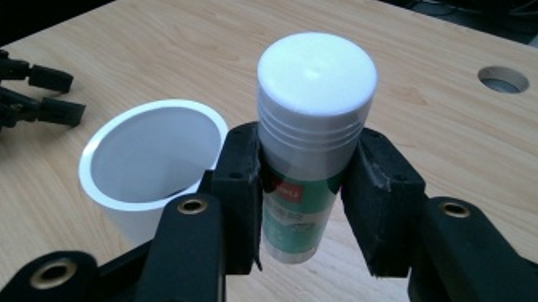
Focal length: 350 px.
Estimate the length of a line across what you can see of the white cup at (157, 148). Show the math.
True size ≈ 8.5 cm
Edge pixels: (102, 207), (199, 104)
Size in the image = √((199 - 102)² + (207 - 104)²) = 141 px
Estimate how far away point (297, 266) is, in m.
0.244
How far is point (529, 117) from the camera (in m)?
0.332
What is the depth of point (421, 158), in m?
0.304
